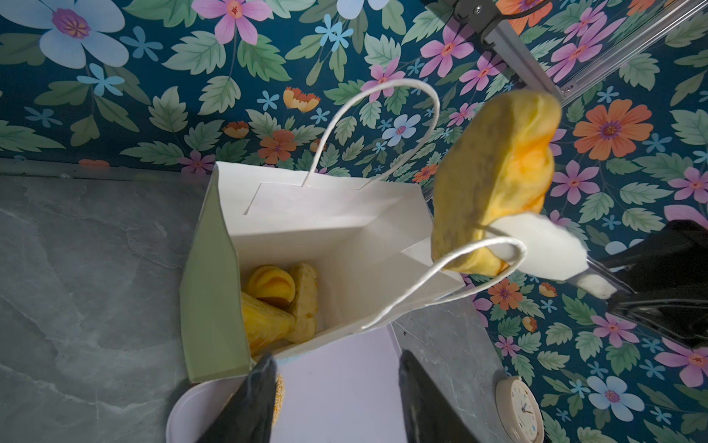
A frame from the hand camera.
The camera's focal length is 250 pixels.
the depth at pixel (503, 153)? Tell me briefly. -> Close to 10.9 centimetres.
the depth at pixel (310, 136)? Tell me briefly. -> Close to 46.6 centimetres.
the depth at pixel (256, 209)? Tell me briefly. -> Close to 20.9 centimetres.
